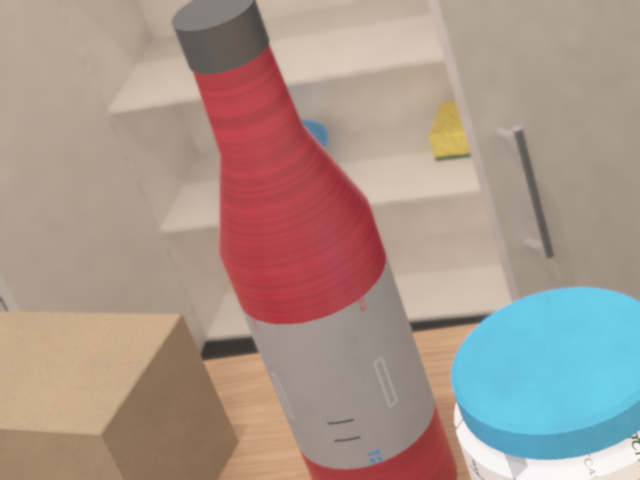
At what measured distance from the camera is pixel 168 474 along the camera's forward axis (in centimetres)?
60.2

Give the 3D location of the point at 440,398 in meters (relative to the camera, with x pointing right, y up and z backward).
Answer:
(0.055, -0.072, -0.639)

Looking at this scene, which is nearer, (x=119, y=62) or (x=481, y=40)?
(x=481, y=40)

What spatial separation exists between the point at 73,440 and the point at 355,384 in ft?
0.400

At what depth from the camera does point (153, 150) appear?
6.544ft

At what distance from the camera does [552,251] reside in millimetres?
1457

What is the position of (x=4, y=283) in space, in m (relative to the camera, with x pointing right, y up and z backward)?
(-0.353, -0.049, -1.569)

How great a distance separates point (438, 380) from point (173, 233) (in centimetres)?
140.3

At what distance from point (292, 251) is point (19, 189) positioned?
1.177m

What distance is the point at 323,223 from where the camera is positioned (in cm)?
50.4

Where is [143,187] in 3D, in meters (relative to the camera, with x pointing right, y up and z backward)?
(-0.246, 0.073, -1.953)

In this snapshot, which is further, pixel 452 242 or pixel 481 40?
pixel 452 242

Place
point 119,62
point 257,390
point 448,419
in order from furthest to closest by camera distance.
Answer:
1. point 119,62
2. point 257,390
3. point 448,419

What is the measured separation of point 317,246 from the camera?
1.652 feet

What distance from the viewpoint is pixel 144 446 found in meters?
0.587

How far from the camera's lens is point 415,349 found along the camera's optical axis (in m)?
0.557

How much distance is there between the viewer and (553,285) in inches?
60.29

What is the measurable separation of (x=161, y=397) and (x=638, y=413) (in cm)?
23.4

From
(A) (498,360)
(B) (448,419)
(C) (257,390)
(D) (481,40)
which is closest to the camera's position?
(A) (498,360)

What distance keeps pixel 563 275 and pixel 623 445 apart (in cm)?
111.4

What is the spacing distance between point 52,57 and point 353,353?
4.280 feet

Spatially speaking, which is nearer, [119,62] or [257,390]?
[257,390]

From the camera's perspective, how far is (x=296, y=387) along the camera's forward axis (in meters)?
0.540
